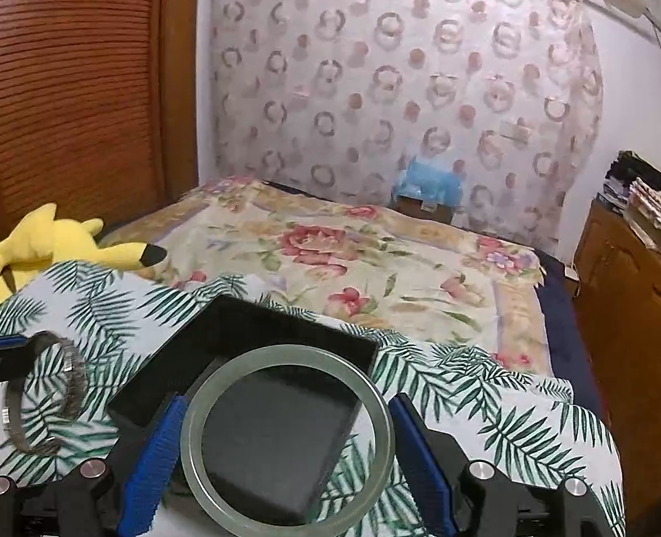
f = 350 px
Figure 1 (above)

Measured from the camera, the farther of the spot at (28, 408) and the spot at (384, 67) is the spot at (384, 67).
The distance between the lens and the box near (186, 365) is 0.230m.
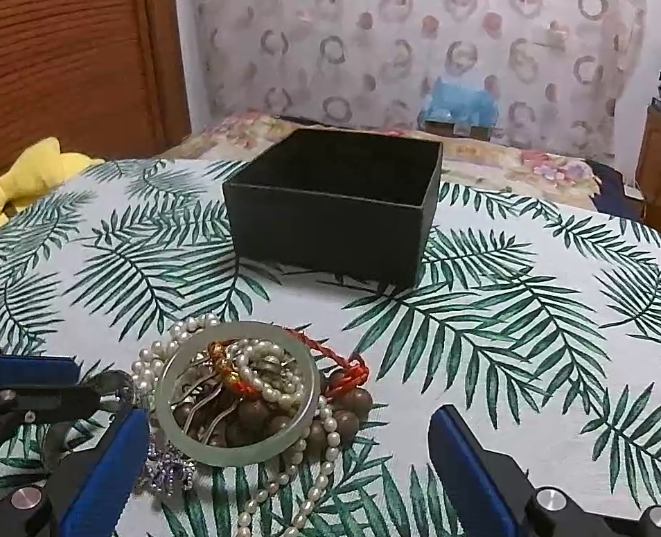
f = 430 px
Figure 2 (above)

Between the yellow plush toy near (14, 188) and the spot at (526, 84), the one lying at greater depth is the spot at (526, 84).
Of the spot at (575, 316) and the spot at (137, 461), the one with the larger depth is the spot at (575, 316).
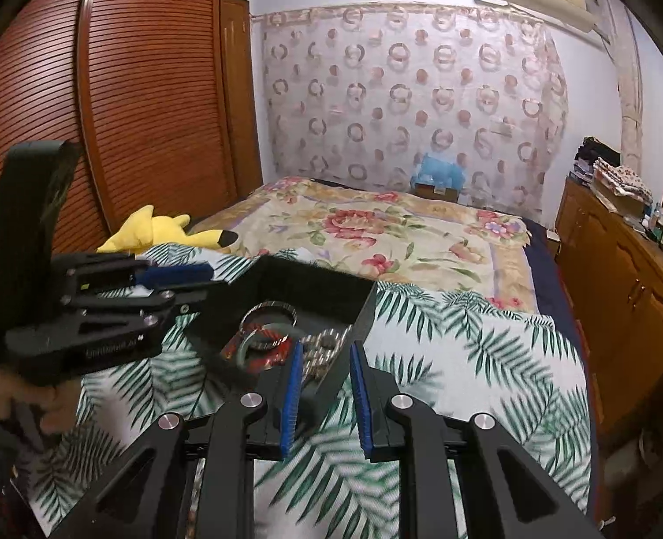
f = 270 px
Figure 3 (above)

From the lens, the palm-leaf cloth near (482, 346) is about 0.240m away.
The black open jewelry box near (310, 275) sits 0.270m from the camera.
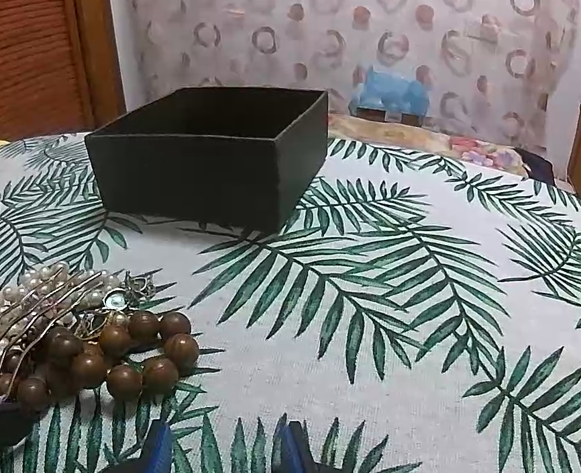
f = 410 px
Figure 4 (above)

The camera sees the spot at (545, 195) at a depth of 0.318m.
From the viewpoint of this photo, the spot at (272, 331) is 0.173m away.
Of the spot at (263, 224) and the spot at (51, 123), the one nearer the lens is the spot at (263, 224).
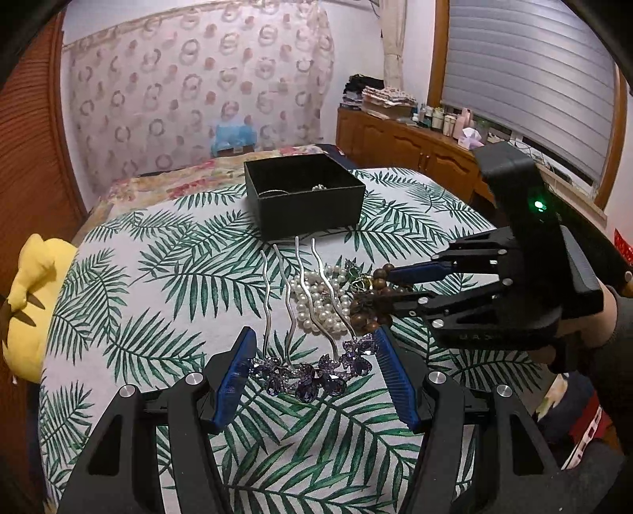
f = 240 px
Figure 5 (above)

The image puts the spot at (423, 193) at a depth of 0.409m.
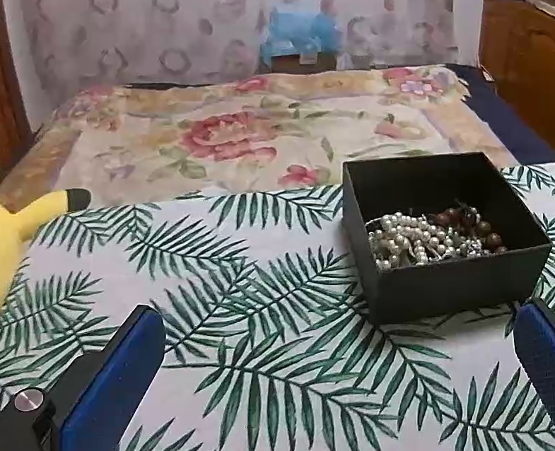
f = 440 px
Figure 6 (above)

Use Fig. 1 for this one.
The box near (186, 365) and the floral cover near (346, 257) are 0.841m apart.
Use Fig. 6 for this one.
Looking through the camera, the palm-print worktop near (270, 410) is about 0.250m away.
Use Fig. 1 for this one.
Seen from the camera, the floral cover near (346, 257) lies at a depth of 1.051m.
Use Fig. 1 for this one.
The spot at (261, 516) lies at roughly 0.144m from the camera.
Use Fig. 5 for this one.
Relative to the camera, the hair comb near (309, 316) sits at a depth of 0.205m.
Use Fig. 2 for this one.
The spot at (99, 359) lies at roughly 0.217m from the camera.
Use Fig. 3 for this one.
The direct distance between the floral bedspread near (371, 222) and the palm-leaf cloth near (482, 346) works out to 0.918m.
